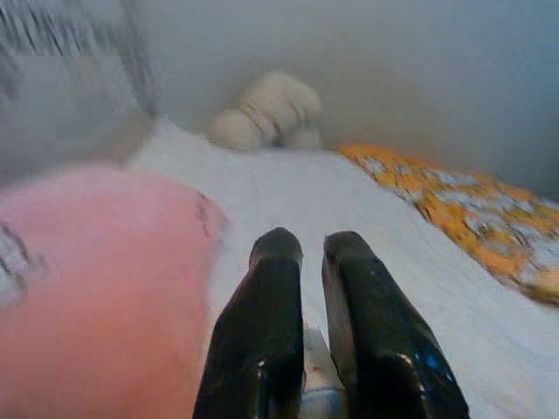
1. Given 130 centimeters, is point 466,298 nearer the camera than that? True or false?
True
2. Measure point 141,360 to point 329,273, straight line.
Approximately 22.1 centimeters
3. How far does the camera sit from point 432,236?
Approximately 83.0 centimeters
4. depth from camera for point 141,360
Approximately 25.4 centimeters
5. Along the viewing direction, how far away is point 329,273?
Approximately 8.7 centimeters
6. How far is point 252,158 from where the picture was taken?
Approximately 111.1 centimeters
